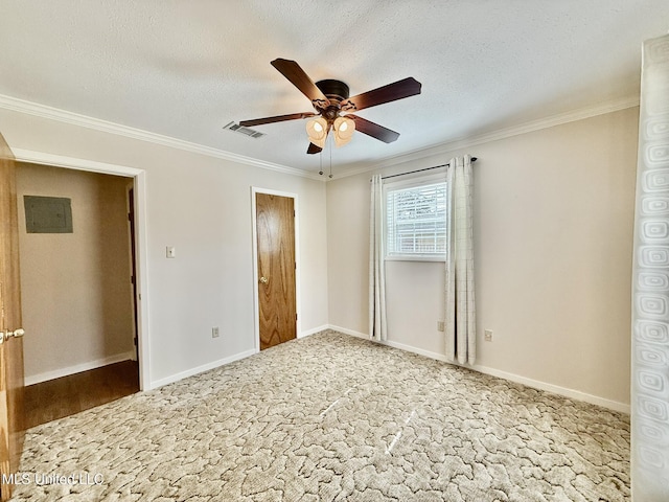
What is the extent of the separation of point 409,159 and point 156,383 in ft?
12.5

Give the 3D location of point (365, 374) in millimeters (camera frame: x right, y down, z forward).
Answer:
(334, 1341, 3012)

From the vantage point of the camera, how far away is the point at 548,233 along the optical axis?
260cm

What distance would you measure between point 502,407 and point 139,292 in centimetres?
352

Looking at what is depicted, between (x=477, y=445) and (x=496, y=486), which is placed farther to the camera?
(x=477, y=445)

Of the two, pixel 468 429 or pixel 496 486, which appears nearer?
pixel 496 486

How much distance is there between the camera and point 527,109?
2385mm

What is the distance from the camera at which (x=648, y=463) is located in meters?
1.33

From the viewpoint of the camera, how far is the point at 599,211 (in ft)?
7.72

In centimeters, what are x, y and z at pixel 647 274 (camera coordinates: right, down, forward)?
(150, 11, 133)

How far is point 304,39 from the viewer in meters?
1.54

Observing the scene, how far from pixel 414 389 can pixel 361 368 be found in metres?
0.66

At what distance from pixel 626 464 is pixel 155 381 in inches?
149

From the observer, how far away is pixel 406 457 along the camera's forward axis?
72.9 inches

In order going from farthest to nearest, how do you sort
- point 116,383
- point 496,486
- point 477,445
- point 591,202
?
point 116,383, point 591,202, point 477,445, point 496,486

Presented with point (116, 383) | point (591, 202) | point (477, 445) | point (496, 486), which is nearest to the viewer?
point (496, 486)

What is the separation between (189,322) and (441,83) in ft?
10.8

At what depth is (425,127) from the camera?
273 cm

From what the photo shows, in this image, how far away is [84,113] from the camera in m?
2.35

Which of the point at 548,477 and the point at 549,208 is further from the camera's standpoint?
the point at 549,208

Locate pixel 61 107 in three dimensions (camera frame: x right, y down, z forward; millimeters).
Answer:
(-2197, -1155, 2236)

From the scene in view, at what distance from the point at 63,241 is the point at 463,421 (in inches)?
178

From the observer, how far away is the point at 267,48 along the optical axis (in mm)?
1604
